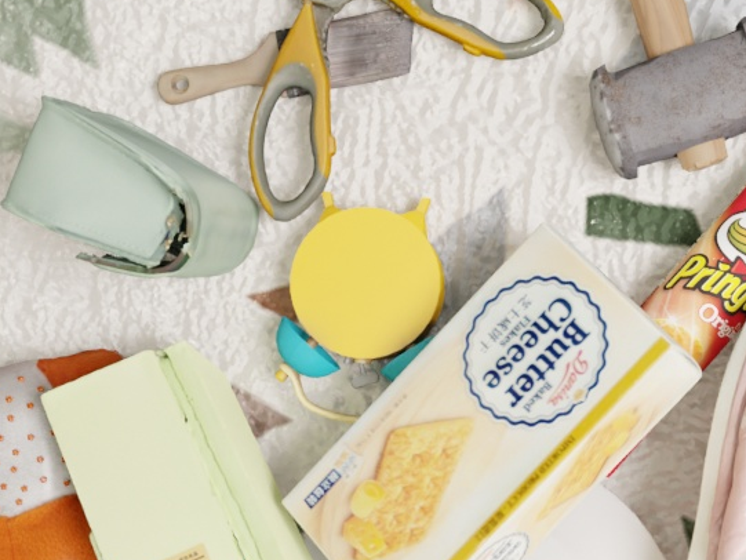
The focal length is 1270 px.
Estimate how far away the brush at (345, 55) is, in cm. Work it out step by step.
Opposite edges: (156, 90), (412, 39)
Actual size across the view ~ 14.7 cm
Size in the image = sqrt((412 - 156)**2 + (90 - 39)**2) = 261 px
Depth = focal length * actual size / size in the image = 1270 * 14.7 / 261 = 71.5 cm
